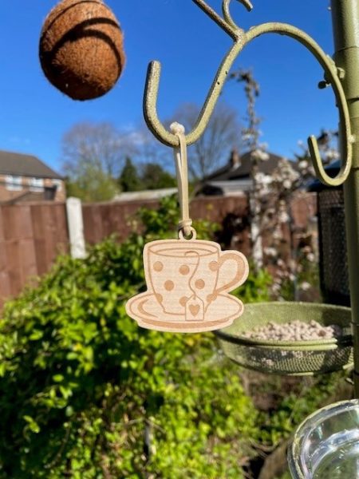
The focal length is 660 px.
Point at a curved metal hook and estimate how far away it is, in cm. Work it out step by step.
Location: (222, 78)
Opposite edges: (148, 67), (348, 110)
Size in the image = sqrt((348 - 148)^2 + (110 - 67)^2) = 205 px
True size ≈ 16.9 cm
Distance from the camera = focal length * true size / size in the image = 660 * 16.9 / 205 = 54.4 cm
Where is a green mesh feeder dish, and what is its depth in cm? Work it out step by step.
Location: (289, 350)
Opposite edges: (218, 338), (351, 340)
Size in the image = sqrt((351 - 218)^2 + (340 - 338)^2) = 133 px
True size ≈ 13.3 cm
Distance from the camera = focal length * true size / size in the image = 660 * 13.3 / 133 = 66.0 cm
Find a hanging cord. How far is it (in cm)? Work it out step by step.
Location: (182, 181)
Opposite edges: (178, 123), (187, 237)
Size in the image = sqrt((187 - 178)^2 + (237 - 123)^2) = 114 px
True size ≈ 8.9 cm
Distance from the camera = focal length * true size / size in the image = 660 * 8.9 / 114 = 51.5 cm
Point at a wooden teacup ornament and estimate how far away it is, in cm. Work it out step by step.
Location: (188, 275)
Opposite edges: (180, 125), (188, 331)
Size in the image = sqrt((188 - 180)^2 + (331 - 125)^2) = 206 px
True size ≈ 16.7 cm
Distance from the camera = focal length * true size / size in the image = 660 * 16.7 / 206 = 53.5 cm
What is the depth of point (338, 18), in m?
0.614
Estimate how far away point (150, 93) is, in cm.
49.8
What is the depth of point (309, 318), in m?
0.831
